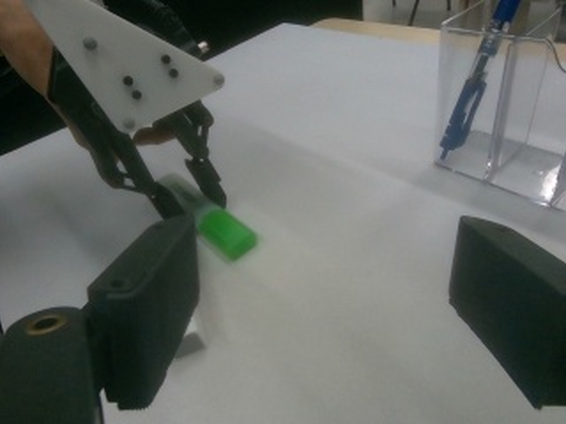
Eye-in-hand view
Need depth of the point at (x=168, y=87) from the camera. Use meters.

Roughly 0.192 meters.

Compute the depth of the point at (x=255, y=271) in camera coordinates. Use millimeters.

It's 249 millimeters away.

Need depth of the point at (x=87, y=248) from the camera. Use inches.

Roughly 11.8 inches.

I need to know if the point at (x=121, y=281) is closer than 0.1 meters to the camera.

yes

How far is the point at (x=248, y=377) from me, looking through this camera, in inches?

I'd say 7.7 inches.

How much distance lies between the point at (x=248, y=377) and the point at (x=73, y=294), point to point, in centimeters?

Somewhere around 14.7 centimeters.

